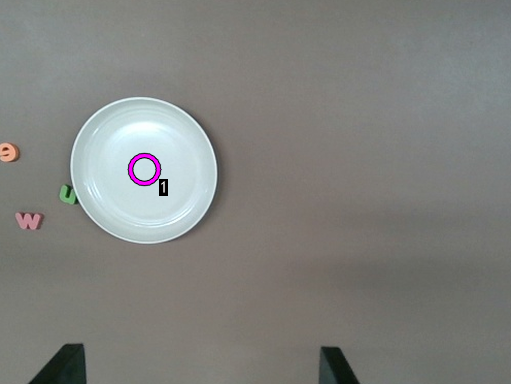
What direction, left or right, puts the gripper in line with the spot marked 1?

Left, as far as I can tell.

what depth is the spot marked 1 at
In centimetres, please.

It's 55.9 cm away.

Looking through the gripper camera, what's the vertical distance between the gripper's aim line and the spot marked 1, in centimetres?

A correction of 7.0 cm up.

